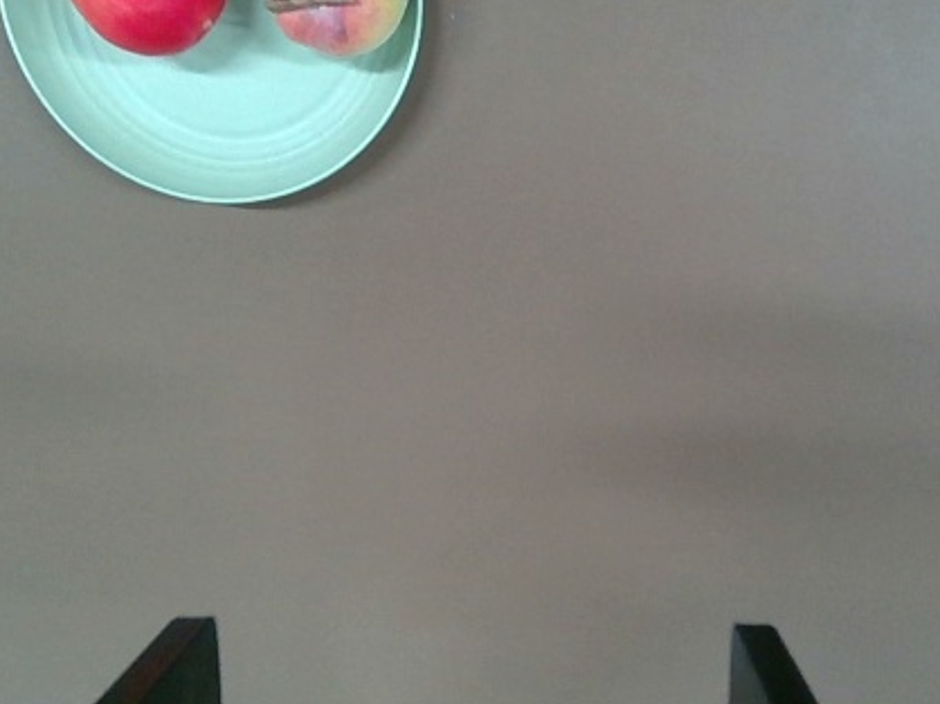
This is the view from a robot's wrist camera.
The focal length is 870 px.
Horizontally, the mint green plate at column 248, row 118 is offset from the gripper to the left.
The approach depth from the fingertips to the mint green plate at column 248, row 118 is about 356 mm.
